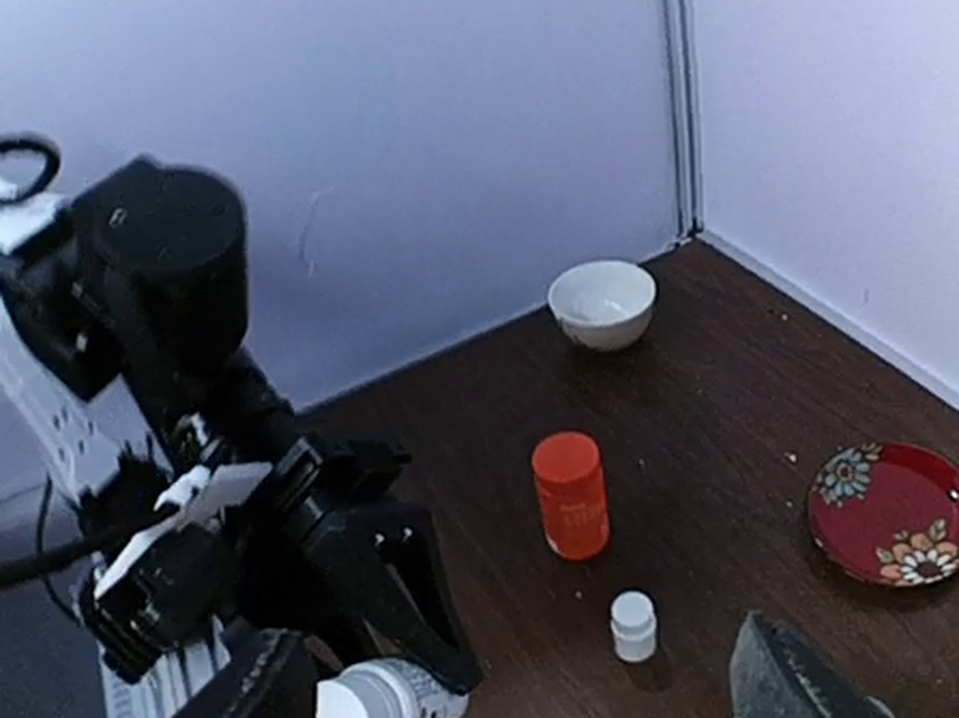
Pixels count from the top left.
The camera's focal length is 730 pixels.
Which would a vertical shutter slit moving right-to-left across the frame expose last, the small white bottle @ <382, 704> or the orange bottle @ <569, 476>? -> the small white bottle
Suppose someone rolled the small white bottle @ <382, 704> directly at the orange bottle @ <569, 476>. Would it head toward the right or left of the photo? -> right
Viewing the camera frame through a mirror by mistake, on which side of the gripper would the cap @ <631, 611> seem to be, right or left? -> left
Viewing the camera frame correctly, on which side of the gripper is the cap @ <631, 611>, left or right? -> right
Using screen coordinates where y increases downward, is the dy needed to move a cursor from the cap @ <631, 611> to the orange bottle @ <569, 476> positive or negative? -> negative
